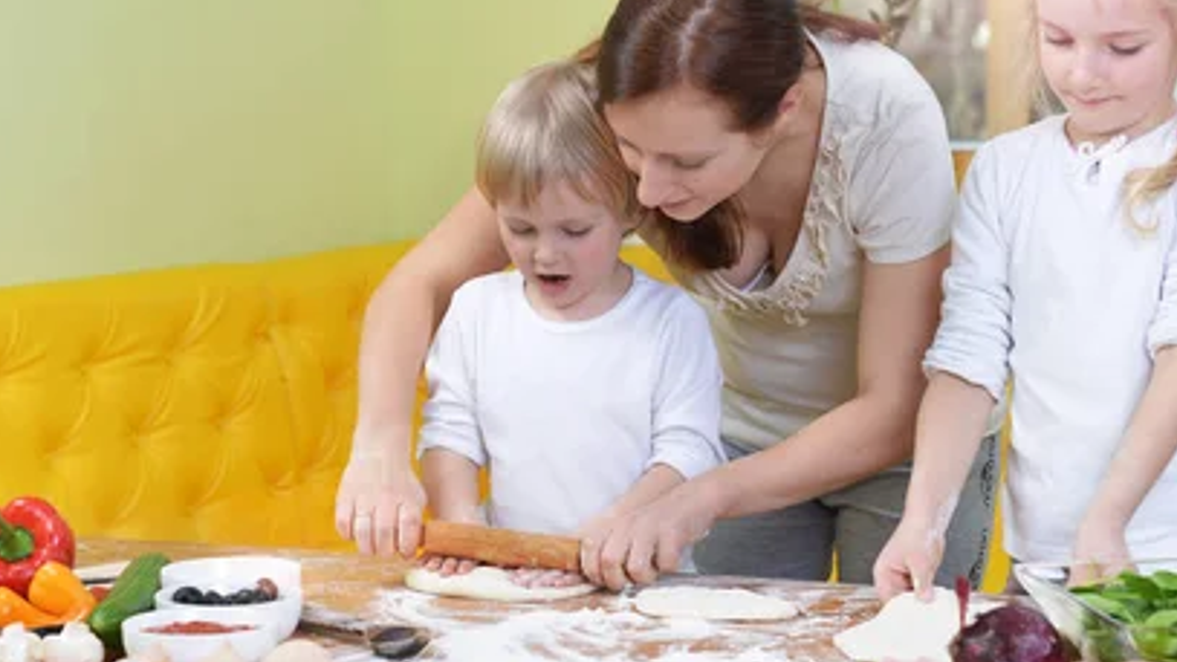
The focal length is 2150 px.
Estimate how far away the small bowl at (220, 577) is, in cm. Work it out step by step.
Endpoints: (160, 577), (302, 577)
Actual size ~ 13.5 cm
Size in pixels = 302 - 160 = 142 px
Distance from the camera = focal length * actual size / size in pixels = 2150 * 13.5 / 142 = 204.4 cm
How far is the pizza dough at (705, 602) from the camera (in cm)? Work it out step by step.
Endpoints: (631, 601), (799, 608)
Actual size ~ 15.8 cm
Size in pixels = sqrt((799 - 631)**2 + (608 - 601)**2) = 168 px
Distance from the camera = focal length * actual size / size in pixels = 2150 * 15.8 / 168 = 202.2 cm
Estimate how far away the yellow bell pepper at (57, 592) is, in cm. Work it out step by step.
Endpoints: (31, 577), (93, 609)
Actual size ~ 6.5 cm
Size in pixels = sqrt((93 - 31)**2 + (609 - 577)**2) = 70 px
Distance from the camera = focal length * actual size / size in pixels = 2150 * 6.5 / 70 = 199.6 cm
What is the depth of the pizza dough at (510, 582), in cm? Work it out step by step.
Endpoints: (404, 577), (591, 592)
Actual size ~ 18.4 cm
Size in pixels = sqrt((591 - 404)**2 + (592 - 577)**2) = 188 px
Distance from the camera = focal length * actual size / size in pixels = 2150 * 18.4 / 188 = 210.4 cm
